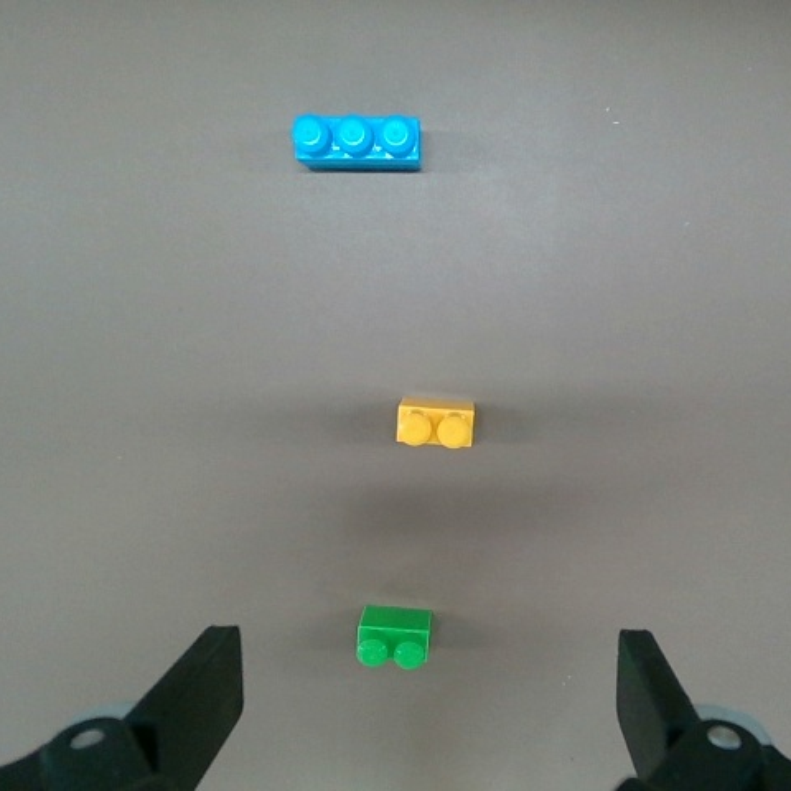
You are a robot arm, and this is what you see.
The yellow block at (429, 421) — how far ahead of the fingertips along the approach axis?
36 centimeters forward.

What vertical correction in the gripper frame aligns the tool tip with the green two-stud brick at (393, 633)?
It's 18 centimeters down in the gripper's frame.

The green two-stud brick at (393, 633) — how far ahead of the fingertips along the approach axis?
39 centimeters forward.

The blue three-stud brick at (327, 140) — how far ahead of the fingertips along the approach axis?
34 centimeters forward.

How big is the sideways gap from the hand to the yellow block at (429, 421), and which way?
That's 3 centimeters left.

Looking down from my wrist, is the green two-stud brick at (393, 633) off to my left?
yes

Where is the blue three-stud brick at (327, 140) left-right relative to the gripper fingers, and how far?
Approximately 10 centimeters left.

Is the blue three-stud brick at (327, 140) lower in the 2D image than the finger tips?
No.

